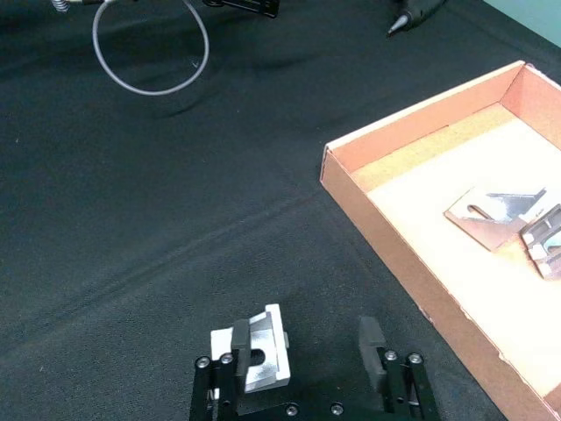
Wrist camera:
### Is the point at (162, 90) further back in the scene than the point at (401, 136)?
yes

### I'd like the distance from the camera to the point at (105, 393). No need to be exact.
about 19 cm

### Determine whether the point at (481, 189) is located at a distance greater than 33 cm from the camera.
no

